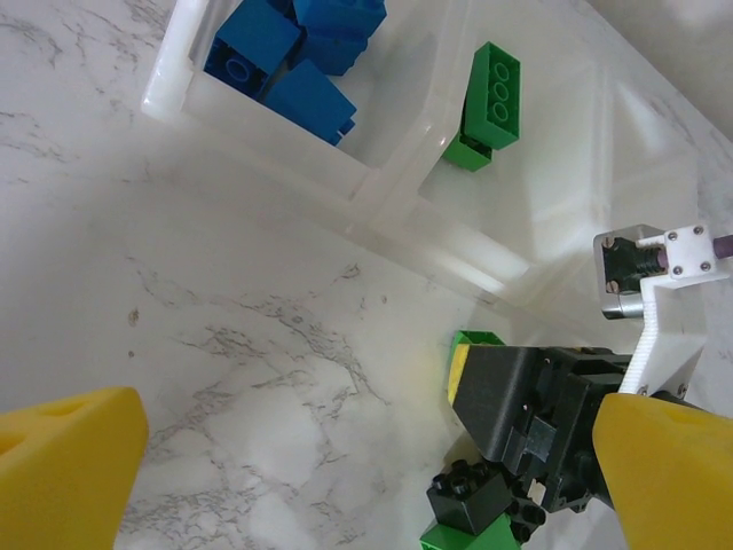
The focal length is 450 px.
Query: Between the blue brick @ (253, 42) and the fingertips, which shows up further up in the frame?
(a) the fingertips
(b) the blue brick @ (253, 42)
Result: (b)
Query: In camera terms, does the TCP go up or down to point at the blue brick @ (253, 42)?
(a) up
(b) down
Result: (a)
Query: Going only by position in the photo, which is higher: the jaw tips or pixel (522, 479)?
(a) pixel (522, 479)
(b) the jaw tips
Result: (b)
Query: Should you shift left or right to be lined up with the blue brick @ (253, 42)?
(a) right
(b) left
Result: (b)
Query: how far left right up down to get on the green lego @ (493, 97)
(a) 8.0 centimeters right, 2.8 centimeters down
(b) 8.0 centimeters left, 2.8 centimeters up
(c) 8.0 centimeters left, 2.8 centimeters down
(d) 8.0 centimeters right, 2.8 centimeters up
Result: (d)
